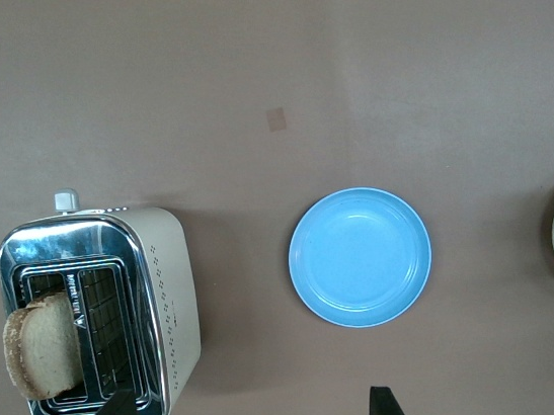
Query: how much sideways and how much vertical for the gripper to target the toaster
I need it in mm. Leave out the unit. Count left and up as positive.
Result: 151, 29
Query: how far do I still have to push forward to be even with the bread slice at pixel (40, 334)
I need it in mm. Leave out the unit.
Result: 209
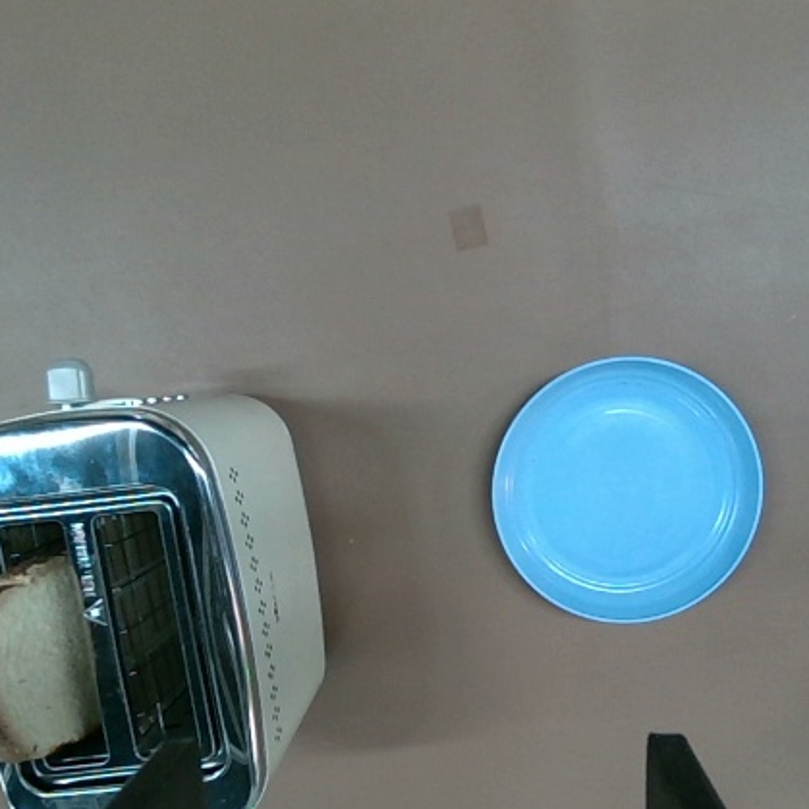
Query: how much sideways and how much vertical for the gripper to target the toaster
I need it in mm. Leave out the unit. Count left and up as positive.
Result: 151, 27
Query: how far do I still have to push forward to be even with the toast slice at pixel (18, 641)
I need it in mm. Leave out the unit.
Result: 210
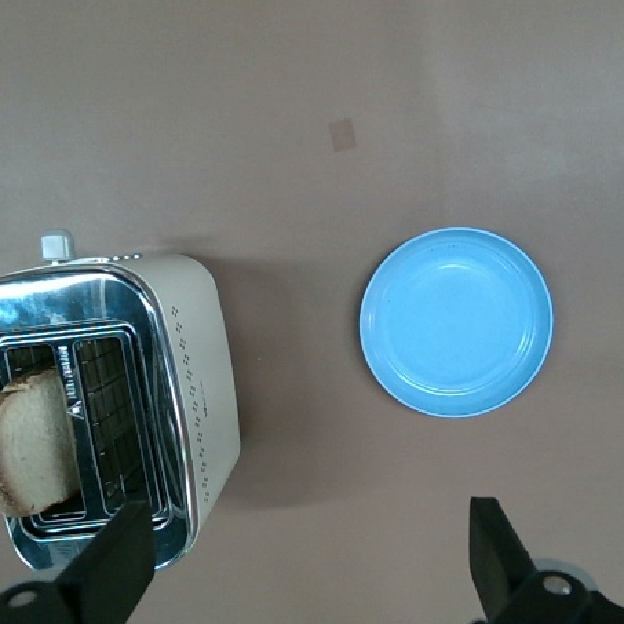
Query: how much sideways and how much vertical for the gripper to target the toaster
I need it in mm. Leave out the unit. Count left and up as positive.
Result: 151, 27
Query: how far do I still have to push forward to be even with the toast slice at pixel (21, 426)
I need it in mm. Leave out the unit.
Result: 210
